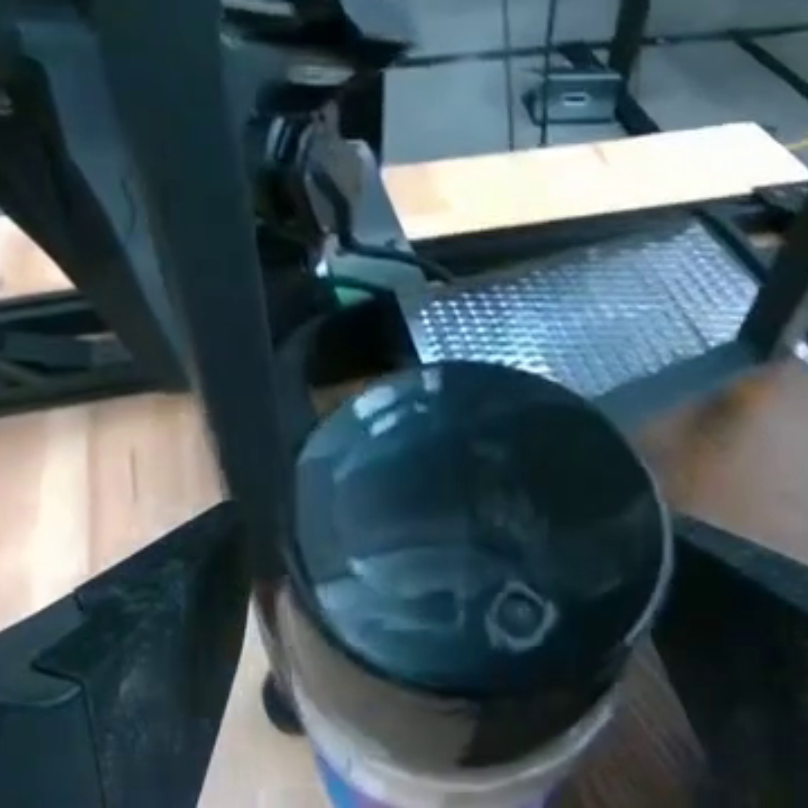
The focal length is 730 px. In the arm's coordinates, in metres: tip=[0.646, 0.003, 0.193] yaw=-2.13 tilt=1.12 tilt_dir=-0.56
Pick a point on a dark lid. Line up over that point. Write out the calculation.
Dark lid: at (387, 452)
Going straight down, the gripper lands at: (447, 529)
Gap right in the image ≈ -0.010 m
Gap up in the image ≈ -0.005 m, ignoring height (the point only appears above the landing spot because of the viewpoint)
Image right, in the arm's axes = (cos(yaw), sin(yaw)) = (cos(-2.13), sin(-2.13)) = (-0.531, -0.848)
Image up, in the arm's axes = (-sin(yaw), cos(yaw)) = (0.848, -0.531)
Move = gap right × image right + gap up × image up = -0.010 × (-0.531, -0.848) + (-0.005) × (0.848, -0.531) = (0.001, 0.011) m
Target = tip + move = (0.646, 0.003) + (0.001, 0.011) = (0.647, 0.014) m
Length of the move = √(0.001² + 0.011²) = 0.011 m
Lined up before the move (within 0.02 m)? 0.011 < 0.02, so yes
